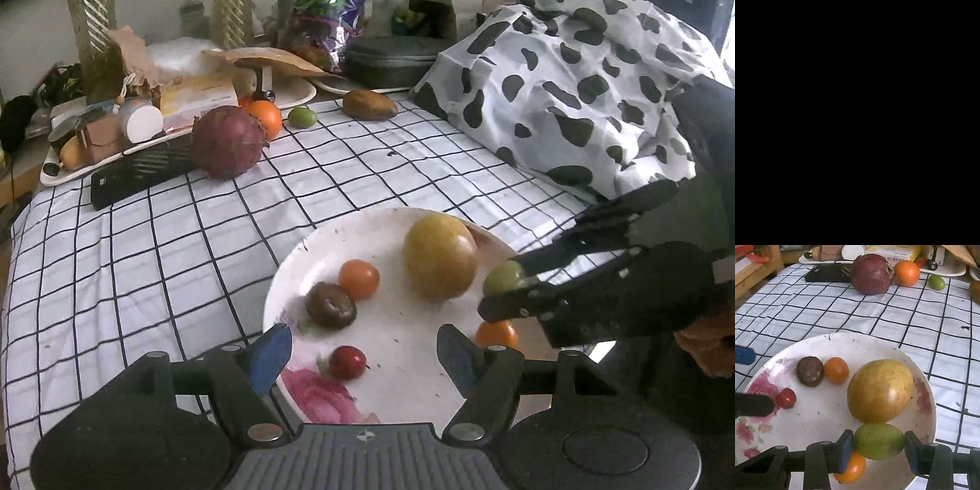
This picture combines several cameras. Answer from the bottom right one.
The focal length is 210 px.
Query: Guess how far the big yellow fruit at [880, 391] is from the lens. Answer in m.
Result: 0.169
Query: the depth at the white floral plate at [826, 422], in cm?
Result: 20.6
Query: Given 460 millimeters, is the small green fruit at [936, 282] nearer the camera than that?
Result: yes
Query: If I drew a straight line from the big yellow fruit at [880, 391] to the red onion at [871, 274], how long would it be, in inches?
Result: 8.8
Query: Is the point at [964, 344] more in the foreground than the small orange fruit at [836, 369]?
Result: no
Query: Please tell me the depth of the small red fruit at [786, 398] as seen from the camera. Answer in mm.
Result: 212
